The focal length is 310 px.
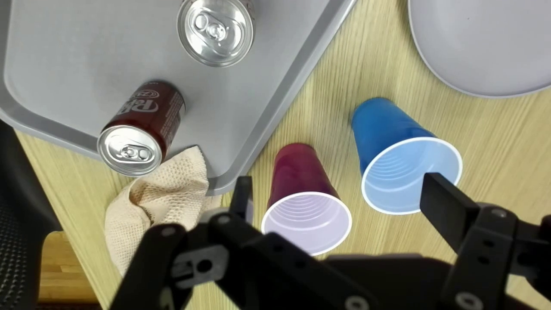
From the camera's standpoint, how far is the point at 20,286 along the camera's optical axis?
682mm

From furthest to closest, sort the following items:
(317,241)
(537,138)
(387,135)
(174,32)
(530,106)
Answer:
(537,138) > (530,106) > (317,241) > (174,32) > (387,135)

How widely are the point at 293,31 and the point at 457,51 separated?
0.593 ft

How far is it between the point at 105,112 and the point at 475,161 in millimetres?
481

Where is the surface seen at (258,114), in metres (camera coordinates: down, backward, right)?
(-0.045, -0.377, -0.024)

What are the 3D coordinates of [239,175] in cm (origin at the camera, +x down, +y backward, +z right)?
(3.1, -40.6, -5.1)

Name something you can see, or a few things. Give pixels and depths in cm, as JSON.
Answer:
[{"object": "blue cup", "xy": [382, 125], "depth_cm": 31.2}, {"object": "magenta cup", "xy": [297, 172], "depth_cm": 33.7}]

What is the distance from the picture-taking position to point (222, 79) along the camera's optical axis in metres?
0.352

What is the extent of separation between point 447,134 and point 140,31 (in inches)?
15.13

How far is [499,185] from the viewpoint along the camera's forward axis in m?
0.459

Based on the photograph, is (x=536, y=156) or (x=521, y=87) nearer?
(x=521, y=87)

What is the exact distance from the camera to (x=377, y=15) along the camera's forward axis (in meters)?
0.324

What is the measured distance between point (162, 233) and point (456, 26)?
1.167 ft

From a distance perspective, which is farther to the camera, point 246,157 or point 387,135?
point 246,157

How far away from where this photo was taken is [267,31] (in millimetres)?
326

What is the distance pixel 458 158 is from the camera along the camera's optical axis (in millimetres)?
280

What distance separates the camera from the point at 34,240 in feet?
2.468

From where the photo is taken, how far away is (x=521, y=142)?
0.419 meters
